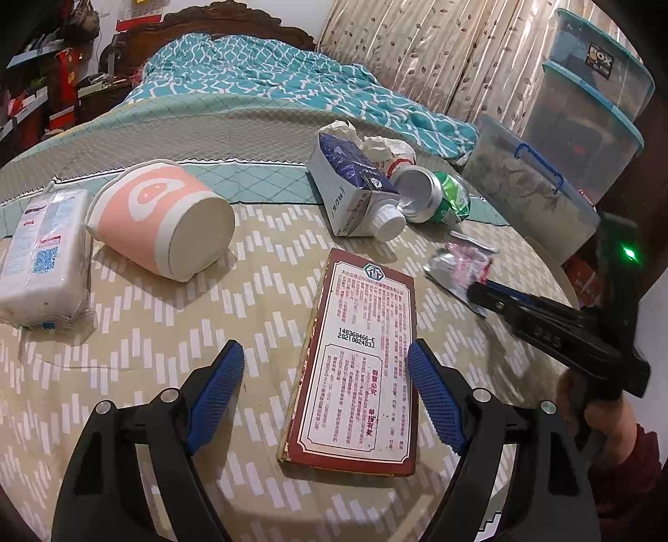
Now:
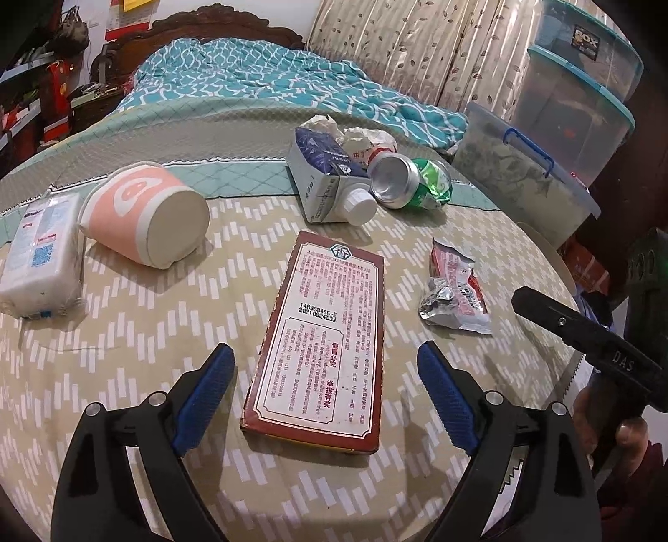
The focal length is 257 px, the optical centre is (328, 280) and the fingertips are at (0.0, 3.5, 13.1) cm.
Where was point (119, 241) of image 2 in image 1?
[135, 248]
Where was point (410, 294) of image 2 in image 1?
[434, 314]
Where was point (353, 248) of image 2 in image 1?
[385, 268]
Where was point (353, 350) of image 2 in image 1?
[392, 376]
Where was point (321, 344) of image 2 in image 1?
[362, 371]
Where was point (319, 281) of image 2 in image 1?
[355, 304]
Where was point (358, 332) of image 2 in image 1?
[396, 357]
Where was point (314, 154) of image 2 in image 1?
[343, 164]
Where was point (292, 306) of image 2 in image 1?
[330, 331]
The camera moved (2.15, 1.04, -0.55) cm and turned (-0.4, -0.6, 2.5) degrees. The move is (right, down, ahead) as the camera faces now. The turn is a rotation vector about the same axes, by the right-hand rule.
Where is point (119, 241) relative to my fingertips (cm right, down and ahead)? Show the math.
In image 1: (135, 248)
Lens distortion: too large to triangulate
Depth by eye ~ 11.5 cm
Right of the camera ~ -12.5 cm
Down from the camera ~ -2.4 cm
From the fingertips = (right, down, depth) - fingertips = (-12.5, -2.4, 11.5) - (0.0, 3.5, 13.1) = (-12.5, -5.9, -1.6) cm
Is that point where the fingertips would close? no
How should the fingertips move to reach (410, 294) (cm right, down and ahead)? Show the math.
In image 1: (434, 314)
Lens distortion: too large to triangulate
Depth by eye ~ 18.9 cm
Right of the camera ~ 6.2 cm
Down from the camera ~ 1.1 cm
From the fingertips = (right, down, depth) - fingertips = (6.2, 1.1, 18.9) - (0.0, 3.5, 13.1) = (6.2, -2.4, 5.8) cm
Is that point where the fingertips would close? no
